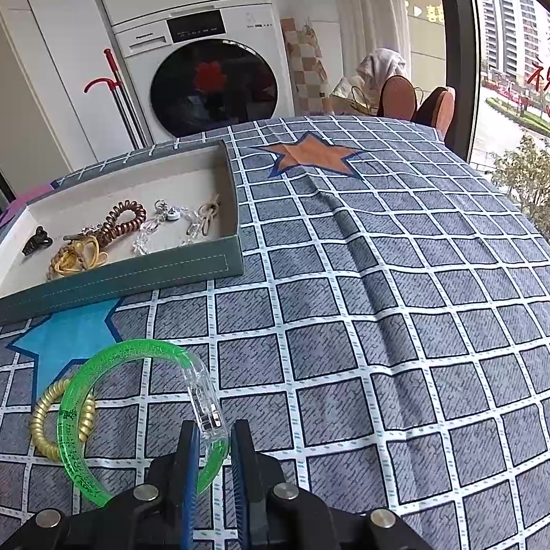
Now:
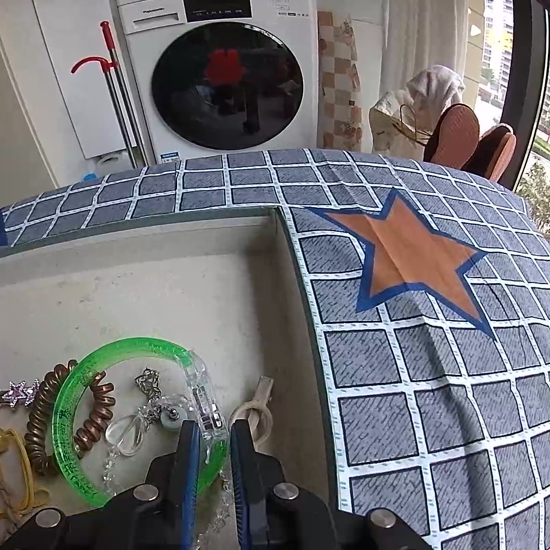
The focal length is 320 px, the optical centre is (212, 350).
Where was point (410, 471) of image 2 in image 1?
[295, 220]
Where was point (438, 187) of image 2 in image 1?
[345, 126]
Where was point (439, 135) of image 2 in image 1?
[382, 105]
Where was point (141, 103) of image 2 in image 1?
[143, 113]
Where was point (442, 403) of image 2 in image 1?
[317, 200]
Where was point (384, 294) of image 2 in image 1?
[285, 169]
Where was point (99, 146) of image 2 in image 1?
[110, 154]
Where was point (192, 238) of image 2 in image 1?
[182, 162]
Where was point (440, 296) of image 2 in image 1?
[323, 168]
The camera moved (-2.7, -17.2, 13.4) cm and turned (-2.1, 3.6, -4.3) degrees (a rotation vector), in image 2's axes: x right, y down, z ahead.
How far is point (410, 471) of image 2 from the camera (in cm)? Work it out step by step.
Match in image 1: (295, 220)
Lens distortion: too large to triangulate
Depth ≈ 11.9 cm
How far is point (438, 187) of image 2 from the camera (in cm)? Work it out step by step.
Match in image 1: (345, 126)
Lens distortion: too large to triangulate
Depth ≈ 23.5 cm
